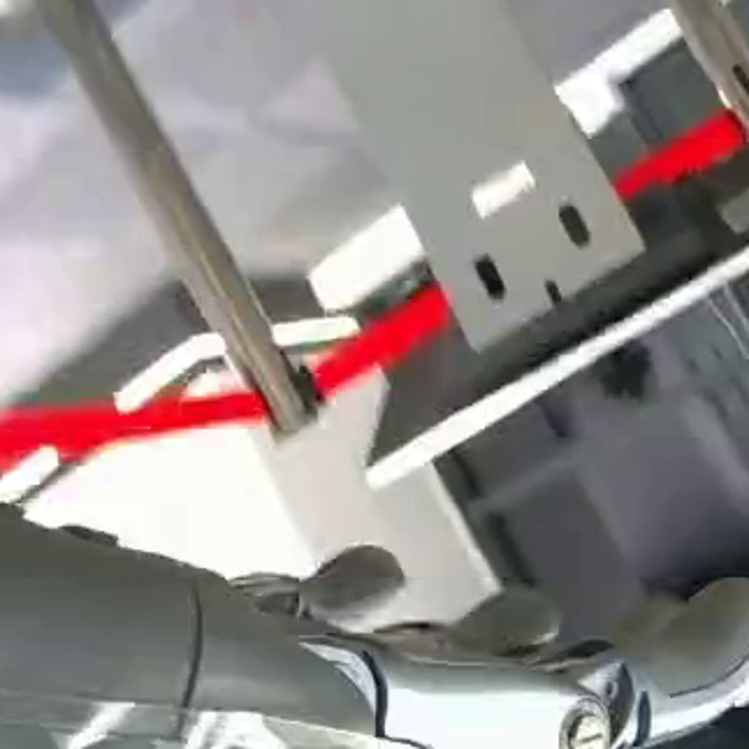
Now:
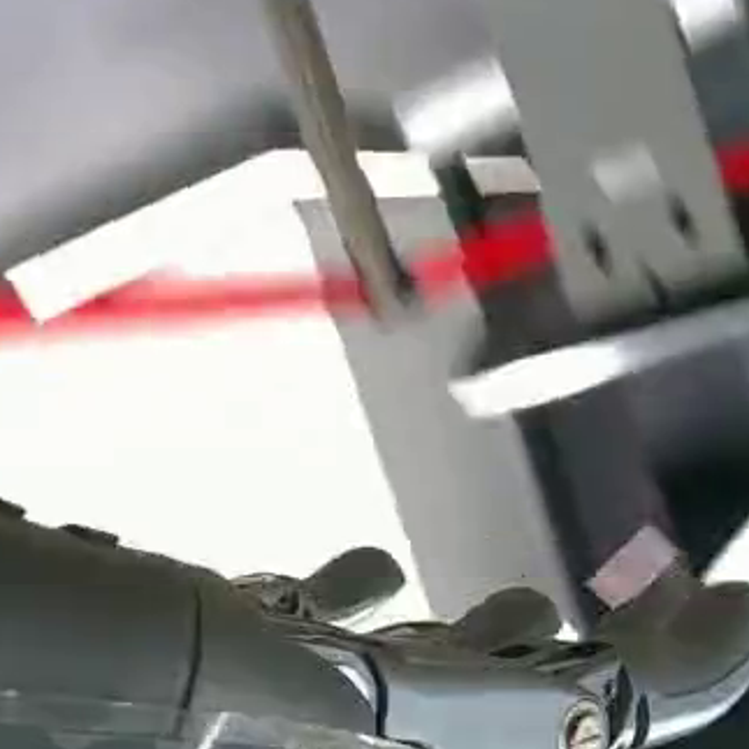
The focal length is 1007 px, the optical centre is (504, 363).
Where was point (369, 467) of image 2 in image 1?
hidden
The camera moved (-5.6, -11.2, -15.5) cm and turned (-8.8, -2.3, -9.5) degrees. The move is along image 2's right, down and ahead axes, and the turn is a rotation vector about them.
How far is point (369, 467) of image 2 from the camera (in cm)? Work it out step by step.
Match in image 1: hidden, so can't triangulate
Depth by eye ≈ 340.4 cm
